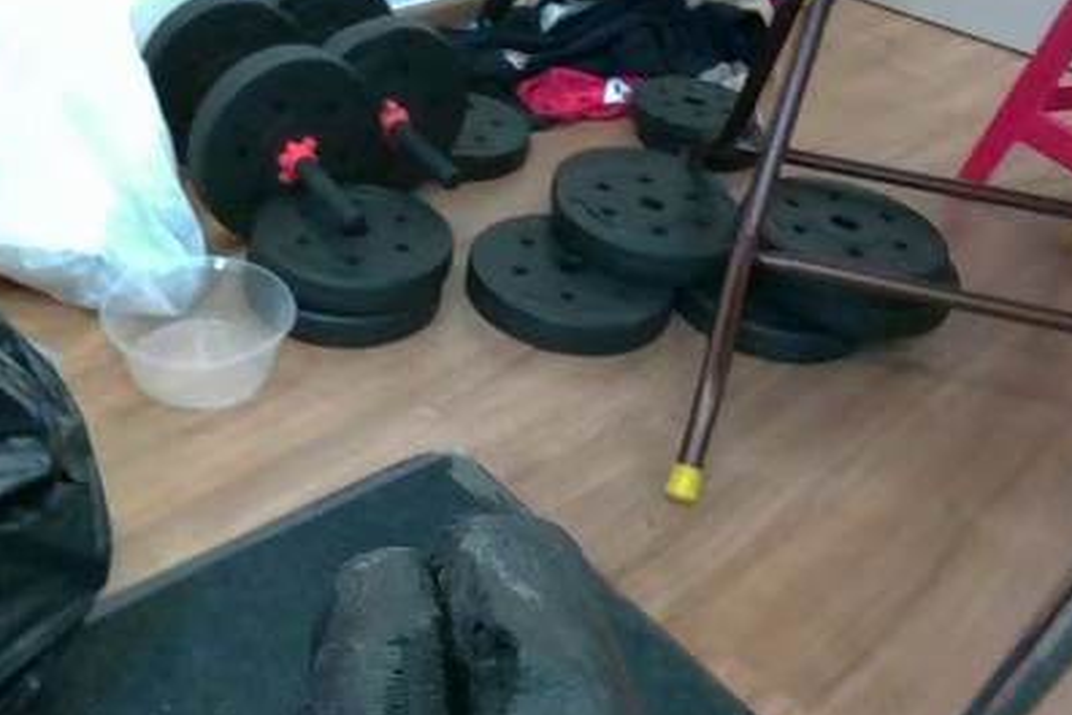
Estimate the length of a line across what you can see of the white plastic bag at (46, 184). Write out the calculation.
Actual size: about 24.0 cm
Edge pixels: (1, 55), (88, 305)
Size in the image = sqrt((88 - 1)^2 + (305 - 55)^2) = 265 px
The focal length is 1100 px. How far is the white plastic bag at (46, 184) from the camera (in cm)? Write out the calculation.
Depth = focal length * actual size / size in the image = 1100 * 24.0 / 265 = 99.6 cm
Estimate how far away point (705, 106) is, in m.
1.415
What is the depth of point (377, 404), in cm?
98.9
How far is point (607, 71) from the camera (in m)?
1.494
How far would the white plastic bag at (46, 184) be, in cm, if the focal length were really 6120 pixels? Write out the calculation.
Depth = focal length * actual size / size in the image = 6120 * 24.0 / 265 = 554.3 cm
